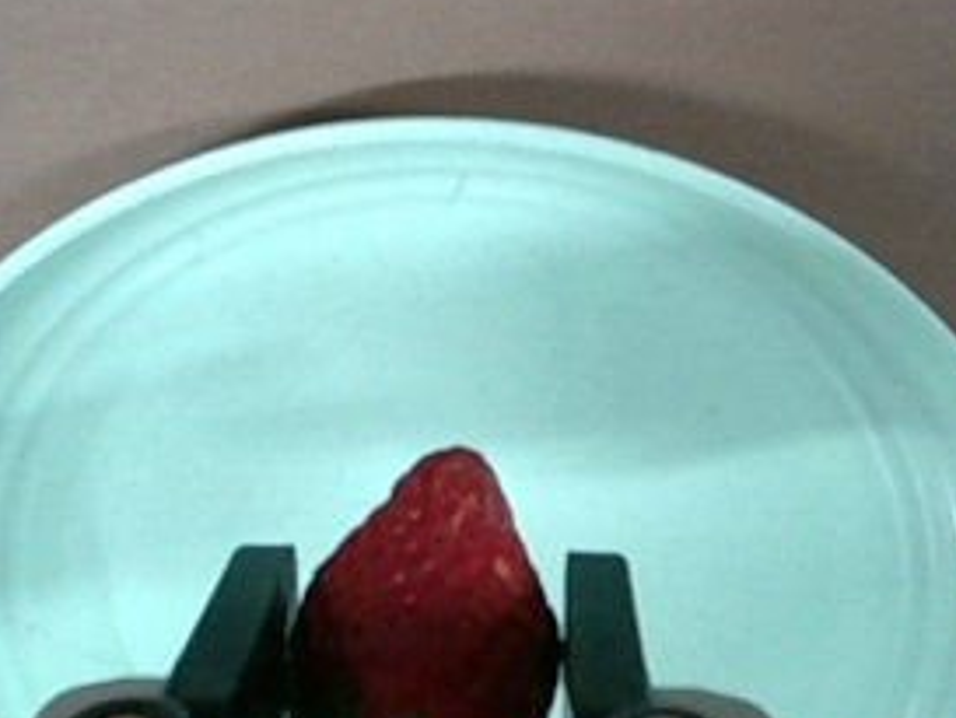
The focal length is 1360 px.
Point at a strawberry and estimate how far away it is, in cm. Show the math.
Location: (425, 649)
Edges: (295, 626), (555, 626)
Span in pixels = 555 − 295 = 260 px
Physical span ≈ 2.8 cm
Depth = focal length × physical span ÷ span in pixels = 1360 × 2.8 ÷ 260 = 14.6 cm
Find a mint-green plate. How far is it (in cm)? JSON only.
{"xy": [208, 369], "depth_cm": 21.5}
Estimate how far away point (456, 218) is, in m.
0.205
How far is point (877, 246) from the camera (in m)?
0.216
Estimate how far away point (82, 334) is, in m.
0.210
